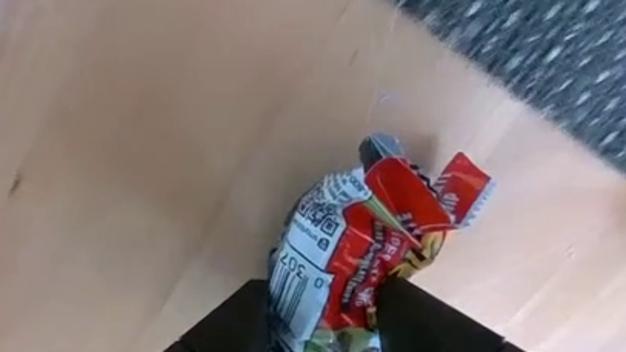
Q1. What's the distance to the green-and-red granola bar seen at (354,263) from the camera position?
1: 0.06 m
2: 0.10 m
3: 0.15 m
A1. 2

Q2. distance from camera to the spot at (445,291)?
1: 0.02 m
2: 0.07 m
3: 0.04 m
4: 0.13 m
A2. 4

Q3. depth of the spot at (408,91)
1: 0.10 m
2: 0.05 m
3: 0.01 m
4: 0.03 m
A3. 1

Q4. I want to know how far the spot at (414,340) is from the camera.
1: 0.14 m
2: 0.08 m
A4. 2

